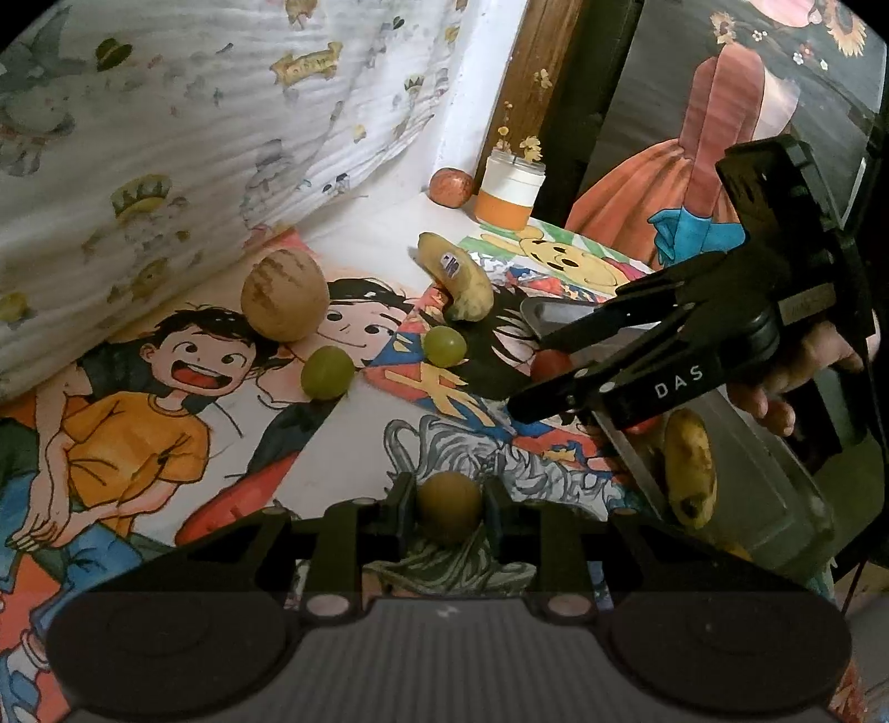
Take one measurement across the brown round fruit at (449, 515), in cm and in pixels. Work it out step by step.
Physical size ≈ 2.7 cm
Edge pixels: (449, 471), (449, 545)
Size in pixels = 545 − 471 = 74 px
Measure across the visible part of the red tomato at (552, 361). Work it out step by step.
Physical size ≈ 2.6 cm
Edge pixels: (530, 369), (569, 356)
Size in pixels = √((569 − 530)² + (369 − 356)²) = 41 px
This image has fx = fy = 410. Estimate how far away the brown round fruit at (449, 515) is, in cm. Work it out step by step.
Depth = focal length × physical size / size in pixels = 410 × 2.7 / 74 = 15.0 cm
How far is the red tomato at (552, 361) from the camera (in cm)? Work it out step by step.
Depth = focal length × physical size / size in pixels = 410 × 2.6 / 41 = 26.0 cm
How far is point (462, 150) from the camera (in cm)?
57.4
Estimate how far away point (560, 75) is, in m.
0.487
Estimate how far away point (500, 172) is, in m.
0.488
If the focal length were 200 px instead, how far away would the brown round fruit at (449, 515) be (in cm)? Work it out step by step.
Depth = focal length × physical size / size in pixels = 200 × 2.7 / 74 = 7.3 cm
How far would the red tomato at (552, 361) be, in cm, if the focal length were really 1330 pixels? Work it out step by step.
Depth = focal length × physical size / size in pixels = 1330 × 2.6 / 41 = 84.3 cm
